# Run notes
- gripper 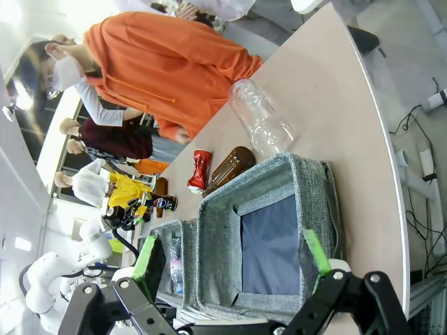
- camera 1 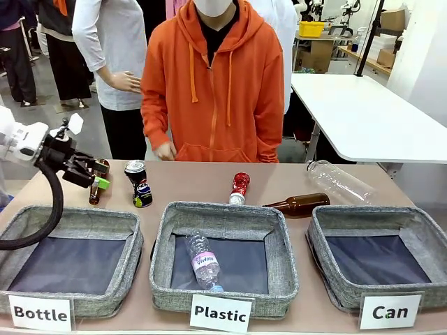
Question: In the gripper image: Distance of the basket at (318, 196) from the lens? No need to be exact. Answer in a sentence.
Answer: It's roughly 12 inches from the lens.

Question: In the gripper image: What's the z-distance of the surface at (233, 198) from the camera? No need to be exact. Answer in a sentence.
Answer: Its depth is about 19 inches.

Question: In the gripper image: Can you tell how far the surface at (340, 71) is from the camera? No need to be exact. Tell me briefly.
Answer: About 14 inches.

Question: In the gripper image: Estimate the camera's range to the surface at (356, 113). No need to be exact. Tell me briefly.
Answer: Looks like 13 inches.

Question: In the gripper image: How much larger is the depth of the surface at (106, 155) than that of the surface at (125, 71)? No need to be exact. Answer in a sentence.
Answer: I'd say 61 inches.

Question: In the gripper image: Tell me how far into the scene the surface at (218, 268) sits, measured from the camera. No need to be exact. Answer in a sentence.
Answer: The depth is 20 inches.

